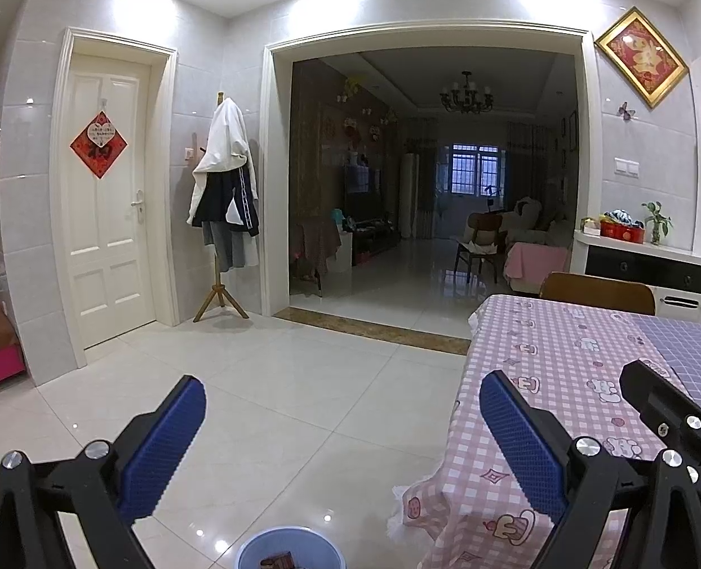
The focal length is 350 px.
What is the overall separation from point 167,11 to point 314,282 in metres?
2.735

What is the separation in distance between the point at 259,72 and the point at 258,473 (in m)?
2.543

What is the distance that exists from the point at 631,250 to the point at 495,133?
15.793 feet

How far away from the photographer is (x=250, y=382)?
5.675ft

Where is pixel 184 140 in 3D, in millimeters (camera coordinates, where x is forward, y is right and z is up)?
(2190, -1212, 1052)

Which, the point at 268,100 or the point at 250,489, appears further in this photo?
the point at 268,100

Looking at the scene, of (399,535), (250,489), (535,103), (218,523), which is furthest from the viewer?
(535,103)

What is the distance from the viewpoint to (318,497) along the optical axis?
3.361ft

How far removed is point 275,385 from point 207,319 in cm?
110.9

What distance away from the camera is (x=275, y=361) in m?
1.983

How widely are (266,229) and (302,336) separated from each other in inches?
32.59

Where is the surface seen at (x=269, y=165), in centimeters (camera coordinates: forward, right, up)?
(238.9, -58.7, 87.0)

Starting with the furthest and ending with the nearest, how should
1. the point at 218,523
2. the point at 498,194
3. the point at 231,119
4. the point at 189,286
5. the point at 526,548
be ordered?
the point at 498,194 > the point at 189,286 > the point at 231,119 > the point at 218,523 > the point at 526,548

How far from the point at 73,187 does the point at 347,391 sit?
6.847 feet

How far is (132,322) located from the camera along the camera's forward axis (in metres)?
2.239

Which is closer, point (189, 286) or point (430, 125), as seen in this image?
point (189, 286)

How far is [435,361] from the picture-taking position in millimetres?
2039

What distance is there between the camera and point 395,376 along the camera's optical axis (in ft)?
6.112

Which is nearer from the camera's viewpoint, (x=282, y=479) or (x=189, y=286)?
(x=282, y=479)

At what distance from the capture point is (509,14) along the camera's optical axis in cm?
143.7

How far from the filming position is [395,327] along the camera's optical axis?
2.547m

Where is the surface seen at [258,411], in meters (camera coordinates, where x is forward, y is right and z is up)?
(1.494, -0.422, -0.586)

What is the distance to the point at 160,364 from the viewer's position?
5.955 feet
